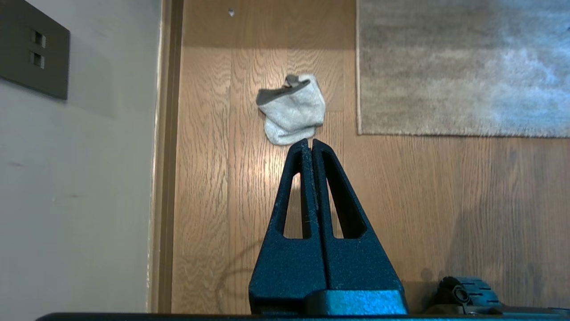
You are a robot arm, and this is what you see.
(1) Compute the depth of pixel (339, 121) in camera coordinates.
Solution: 25 inches
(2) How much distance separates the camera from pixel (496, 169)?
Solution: 25 inches
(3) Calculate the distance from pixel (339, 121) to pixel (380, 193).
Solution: 7 inches
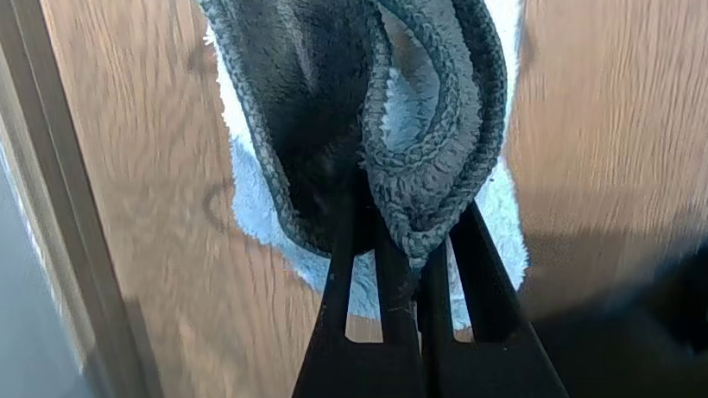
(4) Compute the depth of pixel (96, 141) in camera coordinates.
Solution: 19 inches
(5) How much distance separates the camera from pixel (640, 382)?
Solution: 16 inches
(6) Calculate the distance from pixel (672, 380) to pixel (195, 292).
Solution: 17 inches
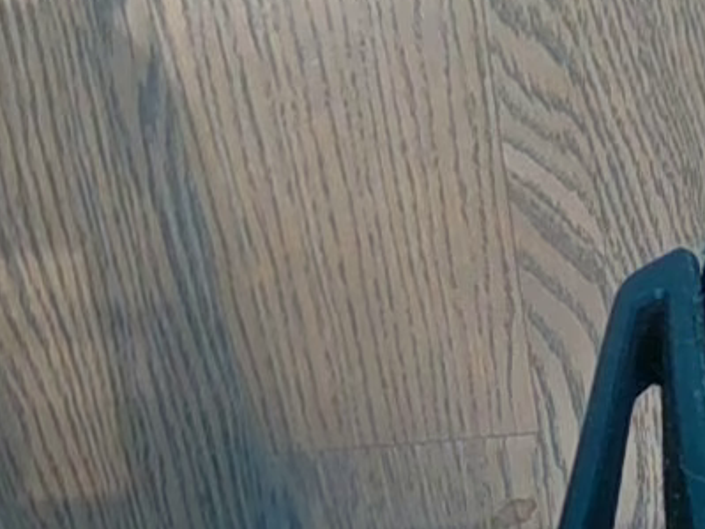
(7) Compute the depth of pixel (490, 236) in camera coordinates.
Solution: 18 inches
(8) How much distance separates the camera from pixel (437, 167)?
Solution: 18 inches
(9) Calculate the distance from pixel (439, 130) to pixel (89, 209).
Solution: 6 inches
